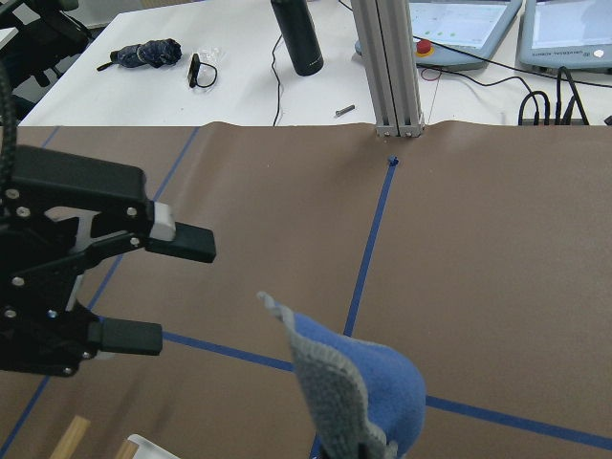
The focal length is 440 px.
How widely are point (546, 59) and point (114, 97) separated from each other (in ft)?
3.516

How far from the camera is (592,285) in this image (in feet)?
1.537

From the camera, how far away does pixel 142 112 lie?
1148mm

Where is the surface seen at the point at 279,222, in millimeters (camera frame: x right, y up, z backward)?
(-40, 8, -649)

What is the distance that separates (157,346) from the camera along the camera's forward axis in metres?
0.360

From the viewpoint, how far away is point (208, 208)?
2.323ft

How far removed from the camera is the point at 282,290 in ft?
1.894

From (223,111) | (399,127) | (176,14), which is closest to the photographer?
(399,127)

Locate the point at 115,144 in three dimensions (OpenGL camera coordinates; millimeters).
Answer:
(-391, 170, -900)

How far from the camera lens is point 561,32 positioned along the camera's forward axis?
82.4 centimetres

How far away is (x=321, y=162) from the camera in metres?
0.697

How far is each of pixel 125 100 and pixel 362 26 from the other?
34.48 inches

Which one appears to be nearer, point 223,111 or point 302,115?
point 302,115

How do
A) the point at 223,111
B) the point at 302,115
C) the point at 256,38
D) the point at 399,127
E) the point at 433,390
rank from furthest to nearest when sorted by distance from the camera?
the point at 256,38 > the point at 223,111 > the point at 302,115 > the point at 399,127 > the point at 433,390

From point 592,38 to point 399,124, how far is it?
0.441 meters

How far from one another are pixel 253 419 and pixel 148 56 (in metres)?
1.108

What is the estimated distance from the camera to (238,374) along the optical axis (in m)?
0.524

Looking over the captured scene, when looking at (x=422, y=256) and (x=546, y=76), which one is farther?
(x=546, y=76)

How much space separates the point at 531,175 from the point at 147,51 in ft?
3.598

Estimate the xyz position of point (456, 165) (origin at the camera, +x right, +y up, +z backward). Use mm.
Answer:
(208, 87, -615)

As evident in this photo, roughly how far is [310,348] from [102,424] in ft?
1.646

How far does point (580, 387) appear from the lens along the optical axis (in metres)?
0.417

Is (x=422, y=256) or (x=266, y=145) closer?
(x=422, y=256)
